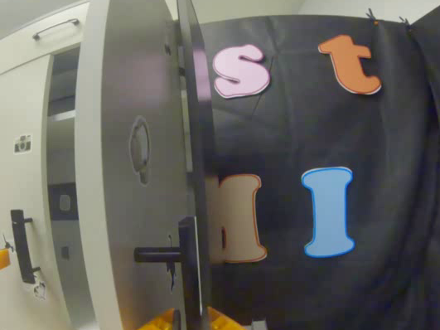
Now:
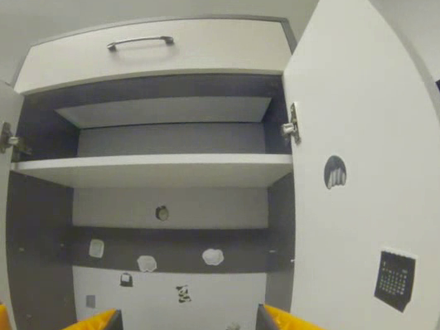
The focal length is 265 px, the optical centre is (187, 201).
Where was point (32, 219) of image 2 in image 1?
hidden
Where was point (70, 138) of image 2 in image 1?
hidden
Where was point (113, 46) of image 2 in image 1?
[36, 35]
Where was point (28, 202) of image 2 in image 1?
out of view
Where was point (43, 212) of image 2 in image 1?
hidden
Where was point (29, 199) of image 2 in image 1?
hidden
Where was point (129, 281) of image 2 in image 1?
hidden
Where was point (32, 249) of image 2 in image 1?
hidden
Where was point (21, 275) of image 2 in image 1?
out of view
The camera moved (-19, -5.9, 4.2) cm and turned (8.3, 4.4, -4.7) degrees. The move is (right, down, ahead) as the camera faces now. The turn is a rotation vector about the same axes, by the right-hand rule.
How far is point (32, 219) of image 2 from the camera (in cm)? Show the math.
In image 1: hidden, so can't triangulate
Estimated depth ≈ 48.9 cm
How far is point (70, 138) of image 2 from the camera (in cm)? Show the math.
In image 1: hidden, so can't triangulate
Estimated depth ≈ 61.0 cm
